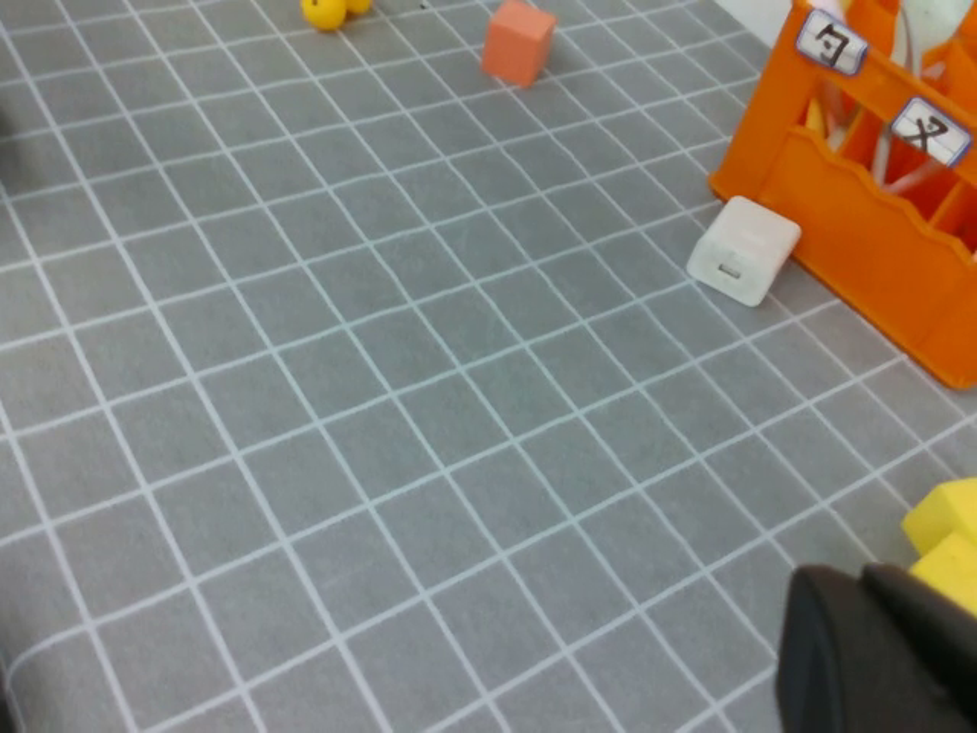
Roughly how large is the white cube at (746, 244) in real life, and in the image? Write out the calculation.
Real size ≈ 5.8 cm
Edge pixels: (719, 290), (767, 210)
Size in pixels = √((767 - 719)² + (290 - 210)²) = 93 px
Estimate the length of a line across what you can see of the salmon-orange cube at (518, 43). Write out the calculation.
Real size ≈ 4.4 cm
Edge pixels: (488, 30), (547, 55)
Size in pixels = √((547 - 488)² + (55 - 30)²) = 64 px
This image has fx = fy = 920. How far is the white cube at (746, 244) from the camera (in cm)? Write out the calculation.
Depth = focal length · real size / size in pixels = 920 · 5.8 / 93 = 57.4 cm
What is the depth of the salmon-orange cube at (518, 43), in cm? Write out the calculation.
Depth = focal length · real size / size in pixels = 920 · 4.4 / 64 = 63.3 cm
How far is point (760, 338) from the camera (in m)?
0.53
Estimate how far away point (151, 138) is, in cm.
53.7
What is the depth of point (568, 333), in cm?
50.1
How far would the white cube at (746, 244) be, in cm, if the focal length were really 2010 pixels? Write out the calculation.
Depth = focal length · real size / size in pixels = 2010 · 5.8 / 93 = 125.4 cm
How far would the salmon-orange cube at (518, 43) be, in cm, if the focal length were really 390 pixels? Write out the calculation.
Depth = focal length · real size / size in pixels = 390 · 4.4 / 64 = 26.8 cm
